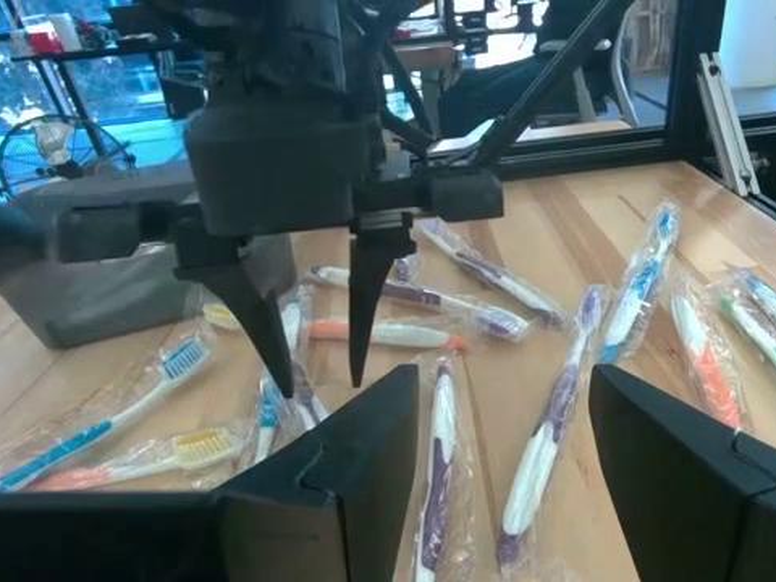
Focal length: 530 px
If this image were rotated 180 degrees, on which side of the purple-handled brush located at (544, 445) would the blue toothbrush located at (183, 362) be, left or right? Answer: Right.
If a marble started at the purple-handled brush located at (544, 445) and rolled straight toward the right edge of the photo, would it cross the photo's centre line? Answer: No.
